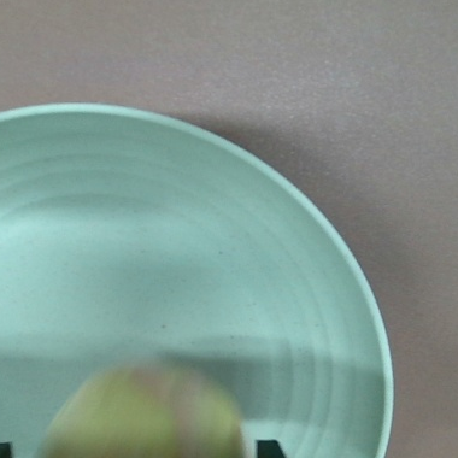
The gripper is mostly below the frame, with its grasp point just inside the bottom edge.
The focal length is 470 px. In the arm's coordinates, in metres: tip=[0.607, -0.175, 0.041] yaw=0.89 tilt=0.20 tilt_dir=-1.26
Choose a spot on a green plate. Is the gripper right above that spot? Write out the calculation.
Green plate: pixel (48, 245)
Going straight down, the gripper lands at: (134, 456)
Error right in the picture ≈ -0.039 m
Error up in the picture ≈ 0.067 m
Picture right, in the arm's axes = (cos(yaw), sin(yaw)) = (cos(0.89), sin(0.89)) = (0.629, 0.777)
Picture up, in the arm's axes = (-sin(yaw), cos(yaw)) = (-0.777, 0.629)
Move = error right × picture right + error up × picture up = -0.039 × (0.629, 0.777) + 0.067 × (-0.777, 0.629) = (-0.077, 0.012) m
New position = tip + move = (0.607, -0.175) + (-0.077, 0.012) = (0.530, -0.163) m
Distance to move = √((-0.077)² + 0.012²) = 0.078 m
Lined up (within 0.02 m)? 0.078 ≥ 0.02, so no
